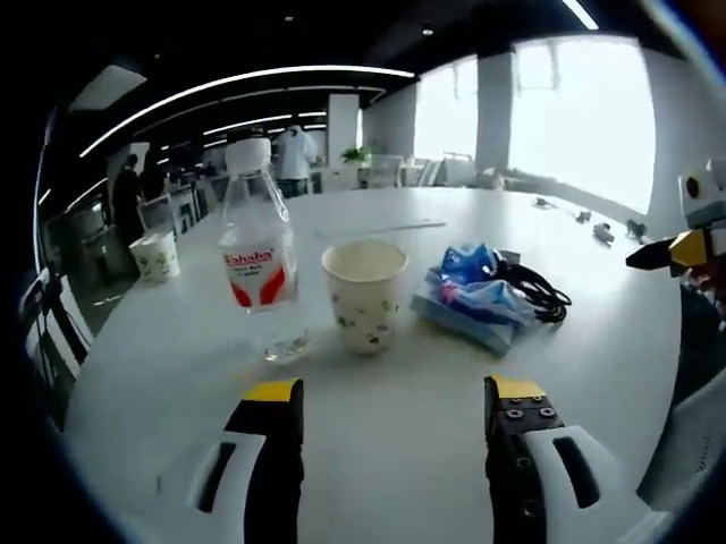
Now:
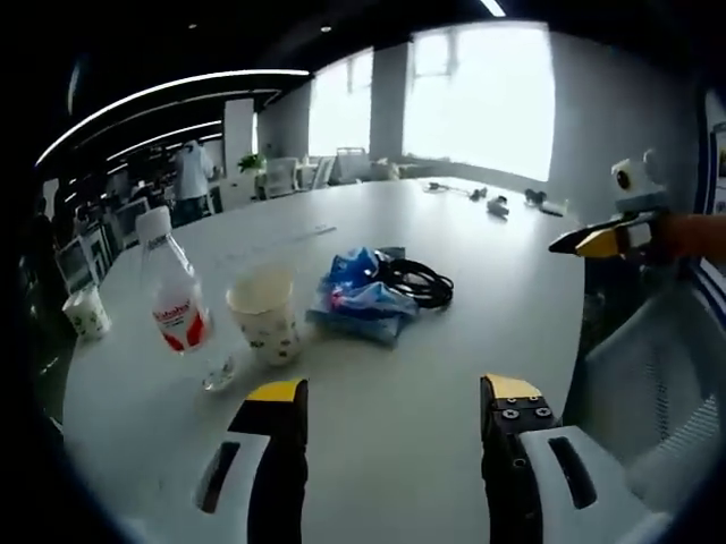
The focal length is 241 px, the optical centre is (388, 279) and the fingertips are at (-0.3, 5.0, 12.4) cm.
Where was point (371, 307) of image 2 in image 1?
[486, 309]
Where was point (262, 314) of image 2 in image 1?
[365, 285]
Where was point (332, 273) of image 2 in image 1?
[445, 265]
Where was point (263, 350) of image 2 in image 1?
[351, 331]
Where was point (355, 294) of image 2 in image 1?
[472, 289]
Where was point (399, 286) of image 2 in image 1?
[516, 292]
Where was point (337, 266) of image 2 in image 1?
[450, 259]
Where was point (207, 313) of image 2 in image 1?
[292, 271]
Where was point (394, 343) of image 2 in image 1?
[503, 353]
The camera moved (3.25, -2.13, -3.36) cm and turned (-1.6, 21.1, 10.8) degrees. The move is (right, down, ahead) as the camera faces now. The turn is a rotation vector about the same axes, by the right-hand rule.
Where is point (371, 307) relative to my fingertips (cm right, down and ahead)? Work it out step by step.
Same point in image 1: (486, 309)
Lens distortion: too large to triangulate
Depth ≈ 27.4 cm
Right of the camera = (x - centre x) * depth / focal length = (371 - 388) * 27.4 / 241 = -1.9 cm
Down from the camera = (y - centre y) * depth / focal length = (307 - 279) * 27.4 / 241 = 3.2 cm
Offset = (right, down, depth) - fingertips = (-1.9, 3.2, 27.4) - (-0.3, 5.0, 12.4) = (-1.6, -1.8, 15.0) cm
Would the fingertips close on that exact spot? no
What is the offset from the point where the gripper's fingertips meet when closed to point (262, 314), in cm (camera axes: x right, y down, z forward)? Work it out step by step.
Same point in image 1: (365, 285)
Lens distortion: too large to triangulate
Depth ≈ 17.6 cm
Right of the camera ≈ -10.2 cm
Down from the camera ≈ 2.9 cm
Offset = (right, down, depth) - fingertips = (-10.2, 2.9, 17.6) - (-0.3, 5.0, 12.4) = (-9.9, -2.1, 5.2) cm
Would the fingertips close on that exact spot? no
